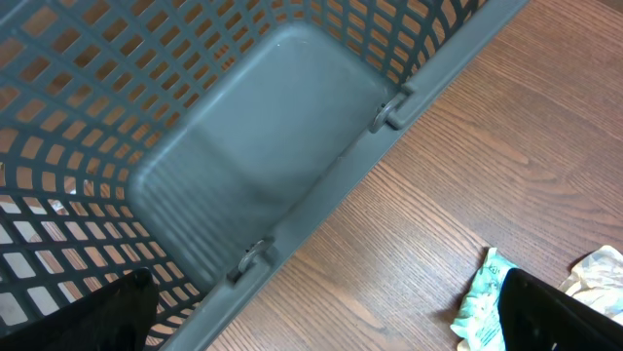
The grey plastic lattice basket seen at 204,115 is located 0.405 m from the end effector's fingertips.
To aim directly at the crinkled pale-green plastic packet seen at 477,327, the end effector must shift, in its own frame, down.
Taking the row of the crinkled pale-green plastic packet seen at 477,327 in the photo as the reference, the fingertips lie above it.
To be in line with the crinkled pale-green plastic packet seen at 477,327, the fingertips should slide 0.181 m right.
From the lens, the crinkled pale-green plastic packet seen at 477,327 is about 0.345 m away.
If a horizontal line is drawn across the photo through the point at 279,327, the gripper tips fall above it.
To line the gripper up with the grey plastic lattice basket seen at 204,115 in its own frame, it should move 0.155 m left and 0.048 m down.
